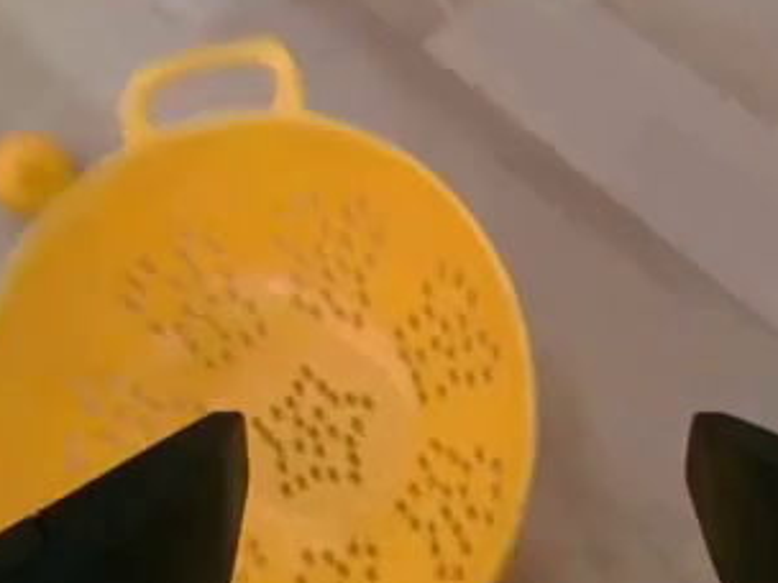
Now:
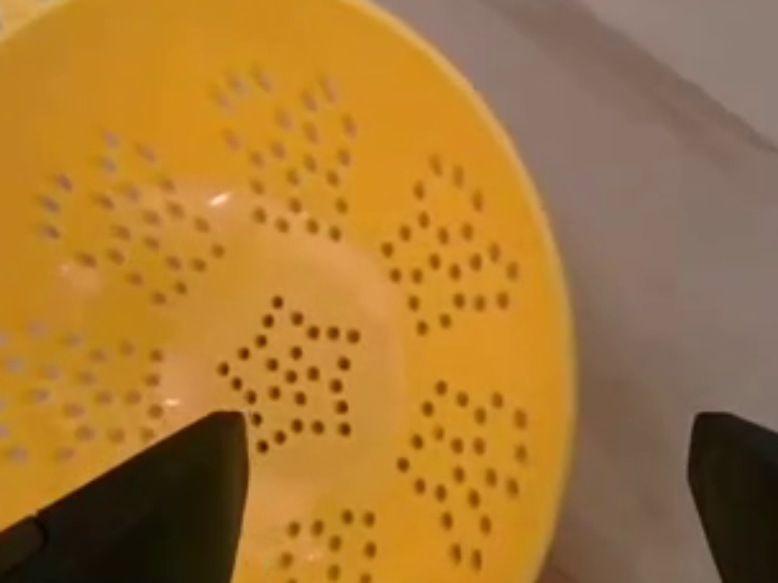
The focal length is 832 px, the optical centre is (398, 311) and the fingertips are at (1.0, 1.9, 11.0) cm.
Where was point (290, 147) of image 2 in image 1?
[329, 251]
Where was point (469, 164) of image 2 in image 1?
[467, 270]
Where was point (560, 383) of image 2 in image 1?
[526, 436]
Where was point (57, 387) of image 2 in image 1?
[122, 429]
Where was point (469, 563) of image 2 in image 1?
[452, 579]
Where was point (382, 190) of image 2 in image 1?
[398, 287]
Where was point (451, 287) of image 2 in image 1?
[447, 365]
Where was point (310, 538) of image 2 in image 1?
[322, 563]
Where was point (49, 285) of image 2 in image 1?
[125, 346]
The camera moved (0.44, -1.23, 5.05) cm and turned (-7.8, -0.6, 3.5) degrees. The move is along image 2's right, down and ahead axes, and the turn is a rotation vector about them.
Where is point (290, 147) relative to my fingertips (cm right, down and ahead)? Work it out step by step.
In image 1: (329, 251)
Lens distortion: small
With the camera's turn undone = (329, 251) rotated by (7.8, 0.6, -3.5) degrees = (329, 140)
Shift in x = 329 − 290 = 39 px
Pixels from centre = 329 − 398 = -69 px
Depth = (focal length × move right − pixels from centre × move ahead) / shift = (832 × 0.44 − (-69) × 5.05) / 39 = (366.08 − (-348.45)) / 39 = 714.53 / 39 = 18.3 cm
Right of the camera = (x − centre x) × depth / focal length = (290 − 398) × 18.3 / 832 = -2.4 cm
Down from the camera = (y − centre y) × depth / focal length = (147 − 311) × 18.3 / 832 = -3.6 cm
Offset = (right, down, depth) − fingertips = (-2.4, -3.6, 18.3) − (1.0, 1.9, 11.0) = (-3.4, -5.5, 7.3) cm
Is that point where the fingertips would close? no
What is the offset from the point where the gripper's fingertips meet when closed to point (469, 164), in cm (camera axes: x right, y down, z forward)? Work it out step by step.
In image 1: (467, 270)
Lens distortion: small, but the point shifts too little to triangulate reliably
Estimated depth ≈ 14.9 cm
Right of the camera = (x − centre x) × depth / focal length = (469 − 398) × 14.9 / 832 = 1.3 cm
Down from the camera = (y − centre y) × depth / focal length = (164 − 311) × 14.9 / 832 = -2.6 cm
Offset = (right, down, depth) − fingertips = (1.3, -2.6, 14.9) − (1.0, 1.9, 11.0) = (0.3, -4.5, 3.9) cm
Is that point where the fingertips would close? no
